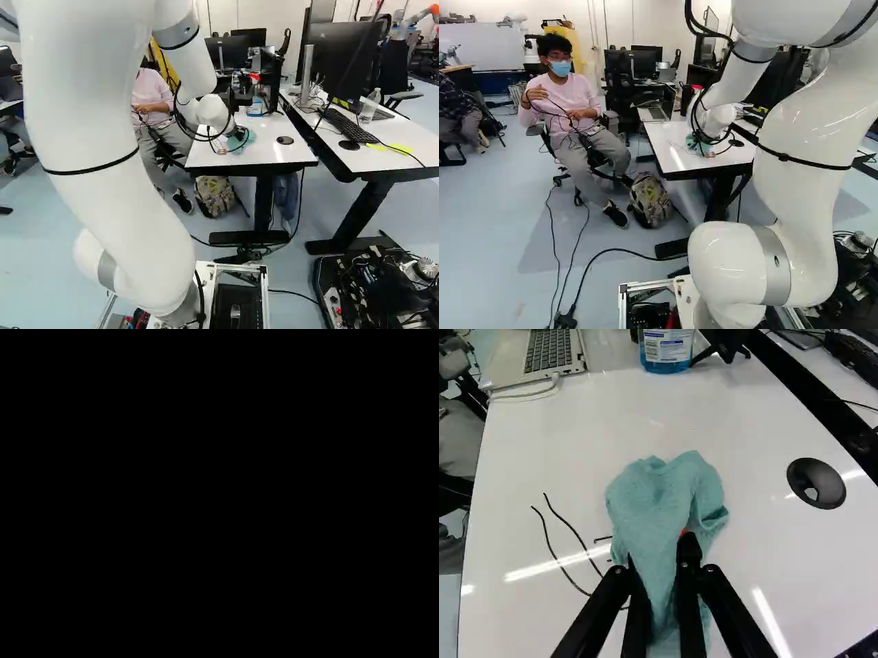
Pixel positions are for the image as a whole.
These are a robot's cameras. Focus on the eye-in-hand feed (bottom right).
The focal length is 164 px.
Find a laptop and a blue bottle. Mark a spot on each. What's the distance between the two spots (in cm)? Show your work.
Laptop: at (552, 350), depth ≈ 36.2 cm
Blue bottle: at (667, 353), depth ≈ 31.6 cm
Difference across the image ≈ 26.7 cm
Depth difference = 36.2 − 31.6 = 4.6 cm
Total distance = √(difference across the image² + depth difference²) = √(26.7² + 4.6²) = 27.1 cm
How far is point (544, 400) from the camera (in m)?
0.31
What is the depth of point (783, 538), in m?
0.21
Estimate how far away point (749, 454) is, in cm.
26.8
